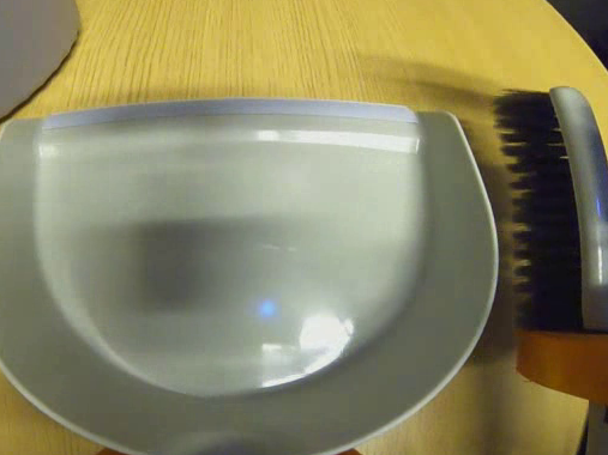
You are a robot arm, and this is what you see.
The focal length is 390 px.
estimated depth of the grey dustpan at (226, 244) (inches)	6.2
estimated depth of the spot at pixel (300, 164) (inches)	6.6
estimated depth of the spot at pixel (381, 325) (inches)	6.2
estimated depth of the spot at pixel (194, 171) (inches)	6.3
estimated depth of the spot at pixel (361, 187) (inches)	6.7
estimated depth of the spot at pixel (283, 253) (inches)	6.3
the spot at pixel (67, 311) camera distance (inches)	5.4
lens-to-spot at pixel (55, 325) distance (inches)	5.0
